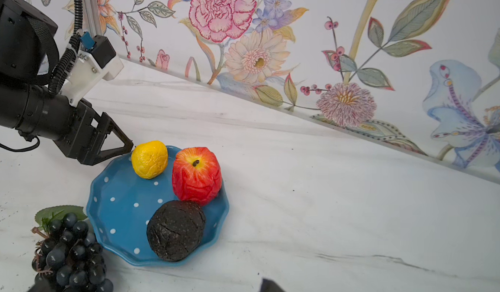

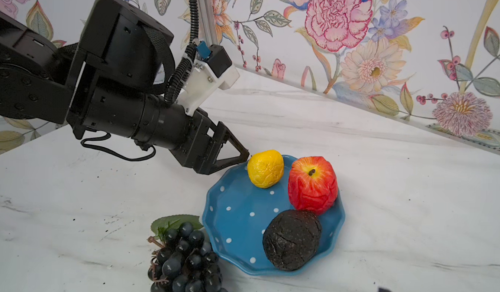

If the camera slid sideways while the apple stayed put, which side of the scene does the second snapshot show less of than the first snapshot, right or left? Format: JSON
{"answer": "right"}
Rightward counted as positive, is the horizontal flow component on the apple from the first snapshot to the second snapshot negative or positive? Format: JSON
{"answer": "positive"}
